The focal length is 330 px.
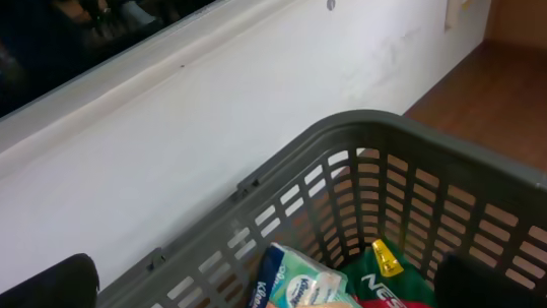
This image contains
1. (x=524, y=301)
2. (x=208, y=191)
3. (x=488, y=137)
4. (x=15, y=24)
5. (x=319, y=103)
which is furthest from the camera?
(x=488, y=137)

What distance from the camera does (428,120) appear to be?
722 millimetres

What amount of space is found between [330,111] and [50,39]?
1.335 ft

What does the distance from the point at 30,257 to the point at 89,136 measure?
14.5 cm

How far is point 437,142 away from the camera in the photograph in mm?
307

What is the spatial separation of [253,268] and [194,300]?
72 mm

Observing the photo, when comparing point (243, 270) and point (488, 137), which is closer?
point (243, 270)

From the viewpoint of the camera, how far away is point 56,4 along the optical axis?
0.320 m

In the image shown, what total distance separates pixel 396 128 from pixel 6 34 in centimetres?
38.3

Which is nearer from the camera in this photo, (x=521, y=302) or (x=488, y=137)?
(x=521, y=302)

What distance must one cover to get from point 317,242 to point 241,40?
0.275 metres

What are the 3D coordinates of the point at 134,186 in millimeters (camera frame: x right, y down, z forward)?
(-165, 39, 391)

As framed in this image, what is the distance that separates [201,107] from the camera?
1.329ft

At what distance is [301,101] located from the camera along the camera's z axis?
1.696ft

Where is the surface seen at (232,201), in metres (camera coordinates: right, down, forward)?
(-0.040, 0.047, 0.326)

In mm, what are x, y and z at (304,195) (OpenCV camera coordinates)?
(36, 48, 380)

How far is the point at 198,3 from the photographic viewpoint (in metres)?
0.406

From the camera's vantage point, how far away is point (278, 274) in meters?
0.350

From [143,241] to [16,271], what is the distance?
134 millimetres

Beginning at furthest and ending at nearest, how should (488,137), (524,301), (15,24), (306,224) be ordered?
(488,137)
(306,224)
(15,24)
(524,301)

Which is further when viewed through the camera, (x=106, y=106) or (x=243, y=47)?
(x=243, y=47)

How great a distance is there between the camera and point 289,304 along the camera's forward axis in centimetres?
33.1

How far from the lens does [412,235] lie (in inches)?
15.93
